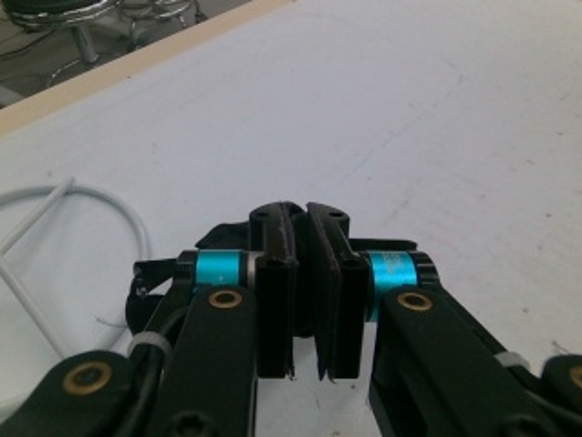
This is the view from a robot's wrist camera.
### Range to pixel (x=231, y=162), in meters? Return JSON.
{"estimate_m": 0.260}

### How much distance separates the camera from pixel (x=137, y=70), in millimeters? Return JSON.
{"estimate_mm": 355}

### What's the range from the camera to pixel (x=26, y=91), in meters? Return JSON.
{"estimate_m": 1.351}

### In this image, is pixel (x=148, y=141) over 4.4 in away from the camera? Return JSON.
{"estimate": true}

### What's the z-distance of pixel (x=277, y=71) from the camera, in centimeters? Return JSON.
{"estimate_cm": 33.1}

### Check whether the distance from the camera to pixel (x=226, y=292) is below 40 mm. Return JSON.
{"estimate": false}

